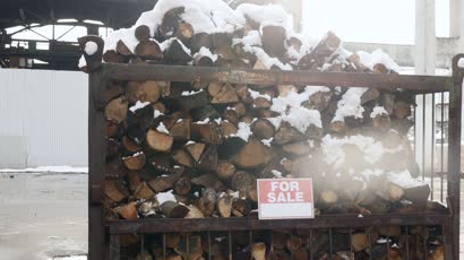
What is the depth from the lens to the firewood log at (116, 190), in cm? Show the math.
Edges: (104, 191), (127, 191)
Real size across the view ≈ 14.0 cm
Size in the image = 127 - 104 = 23 px
Focal length ≈ 580 px
Depth = focal length * real size / size in the image = 580 * 14.0 / 23 = 353.0 cm
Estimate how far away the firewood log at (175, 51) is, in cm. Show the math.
Edges: (163, 55), (191, 55)
Real size across the view ≈ 18.6 cm
Size in the image = 191 - 163 = 28 px
Depth = focal length * real size / size in the image = 580 * 18.6 / 28 = 385.3 cm
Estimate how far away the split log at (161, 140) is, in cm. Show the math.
Edges: (145, 136), (172, 145)
Real size across the view ≈ 17.4 cm
Size in the image = sqrt((172 - 145)^2 + (145 - 136)^2) = 28 px
Depth = focal length * real size / size in the image = 580 * 17.4 / 28 = 360.4 cm
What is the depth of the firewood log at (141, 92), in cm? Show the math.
Edges: (125, 90), (160, 91)
Real size across the view ≈ 21.7 cm
Size in the image = sqrt((160 - 125)^2 + (91 - 90)^2) = 35 px
Depth = focal length * real size / size in the image = 580 * 21.7 / 35 = 359.6 cm
